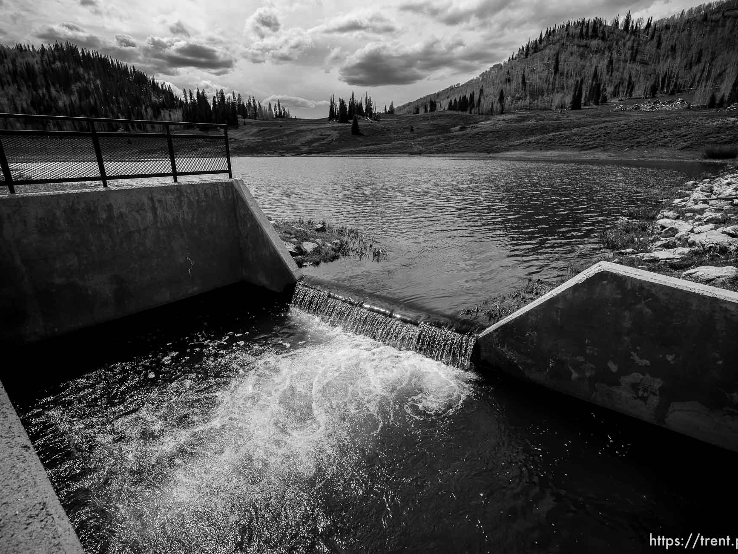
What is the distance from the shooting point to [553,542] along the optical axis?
15.3 feet

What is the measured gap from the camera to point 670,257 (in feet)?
32.4

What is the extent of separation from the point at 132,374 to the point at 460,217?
18.2 meters

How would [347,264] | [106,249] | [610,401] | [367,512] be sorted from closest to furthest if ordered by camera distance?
[367,512], [610,401], [106,249], [347,264]

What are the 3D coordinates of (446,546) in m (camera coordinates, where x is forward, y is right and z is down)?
(4.65, 0.95, 3.35)

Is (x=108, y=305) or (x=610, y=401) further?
(x=108, y=305)

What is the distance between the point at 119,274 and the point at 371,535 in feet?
31.0

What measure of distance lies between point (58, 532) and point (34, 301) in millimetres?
8349

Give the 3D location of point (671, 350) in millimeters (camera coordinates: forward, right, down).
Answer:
(5696, 4586, 1107)

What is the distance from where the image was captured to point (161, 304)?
11176 millimetres

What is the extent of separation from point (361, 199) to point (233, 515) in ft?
85.3

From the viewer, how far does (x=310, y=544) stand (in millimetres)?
4689

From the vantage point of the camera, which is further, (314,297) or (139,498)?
(314,297)

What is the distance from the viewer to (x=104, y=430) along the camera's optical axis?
6488mm

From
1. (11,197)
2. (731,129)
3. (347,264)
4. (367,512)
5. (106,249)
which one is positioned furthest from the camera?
(731,129)

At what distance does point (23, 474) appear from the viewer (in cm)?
317

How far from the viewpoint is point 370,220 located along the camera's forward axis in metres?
21.5

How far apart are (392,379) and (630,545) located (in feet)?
14.3

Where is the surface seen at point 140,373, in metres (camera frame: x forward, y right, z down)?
(8.16, -5.04, 2.12)

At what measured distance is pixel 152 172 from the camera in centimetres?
1075

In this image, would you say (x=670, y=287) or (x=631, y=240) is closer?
(x=670, y=287)

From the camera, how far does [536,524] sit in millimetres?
4888

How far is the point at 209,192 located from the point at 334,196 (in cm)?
2011
